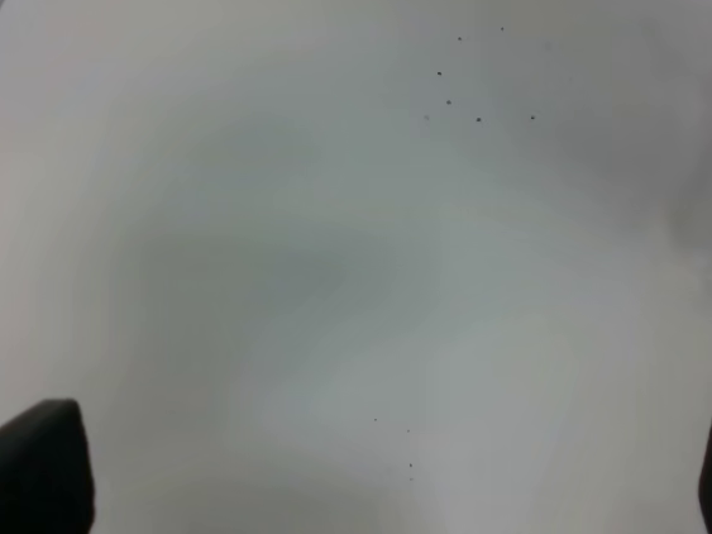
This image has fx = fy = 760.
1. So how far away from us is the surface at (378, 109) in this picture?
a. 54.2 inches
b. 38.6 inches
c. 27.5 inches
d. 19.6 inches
d
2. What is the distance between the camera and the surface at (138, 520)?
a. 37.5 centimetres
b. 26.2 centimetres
a
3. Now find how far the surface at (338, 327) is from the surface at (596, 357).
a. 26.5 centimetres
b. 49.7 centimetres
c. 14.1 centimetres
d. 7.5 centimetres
c
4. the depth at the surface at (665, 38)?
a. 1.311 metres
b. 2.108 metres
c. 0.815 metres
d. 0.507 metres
d
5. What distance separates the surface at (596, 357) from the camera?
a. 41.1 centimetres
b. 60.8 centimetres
a
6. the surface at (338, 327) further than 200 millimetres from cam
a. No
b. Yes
b
